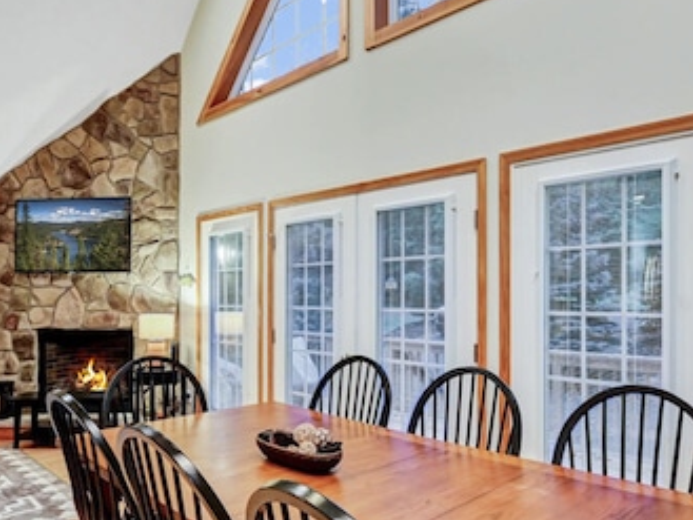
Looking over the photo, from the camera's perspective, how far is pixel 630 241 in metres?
2.55

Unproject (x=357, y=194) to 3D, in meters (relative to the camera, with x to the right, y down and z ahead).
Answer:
(0.08, -0.42, 3.80)

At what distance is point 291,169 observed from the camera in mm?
4343

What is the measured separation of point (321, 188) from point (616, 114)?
79.5 inches

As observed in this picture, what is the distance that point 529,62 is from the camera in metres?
2.96

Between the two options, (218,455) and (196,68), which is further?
(196,68)

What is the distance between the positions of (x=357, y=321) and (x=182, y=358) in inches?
97.1

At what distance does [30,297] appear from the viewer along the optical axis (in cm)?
548

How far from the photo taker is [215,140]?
5.24 m

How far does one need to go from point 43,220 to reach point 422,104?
12.8 ft

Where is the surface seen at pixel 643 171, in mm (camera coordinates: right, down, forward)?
(1309, -385, 2521)

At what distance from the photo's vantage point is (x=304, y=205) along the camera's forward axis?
4.20 meters

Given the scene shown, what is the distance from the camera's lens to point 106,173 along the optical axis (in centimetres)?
565

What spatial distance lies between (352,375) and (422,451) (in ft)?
4.42

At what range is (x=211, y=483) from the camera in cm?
164

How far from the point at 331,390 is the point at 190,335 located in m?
2.46

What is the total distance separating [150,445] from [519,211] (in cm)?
222

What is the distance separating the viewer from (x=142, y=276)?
5.65 metres

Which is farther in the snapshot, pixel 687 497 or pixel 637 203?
pixel 637 203

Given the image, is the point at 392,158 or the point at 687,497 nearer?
the point at 687,497

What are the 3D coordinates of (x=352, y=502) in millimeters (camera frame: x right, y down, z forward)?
(19, 639, 1489)

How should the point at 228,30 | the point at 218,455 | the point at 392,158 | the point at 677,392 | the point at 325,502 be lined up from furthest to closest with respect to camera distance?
the point at 228,30, the point at 392,158, the point at 677,392, the point at 218,455, the point at 325,502

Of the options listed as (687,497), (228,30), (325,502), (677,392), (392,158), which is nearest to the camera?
(325,502)
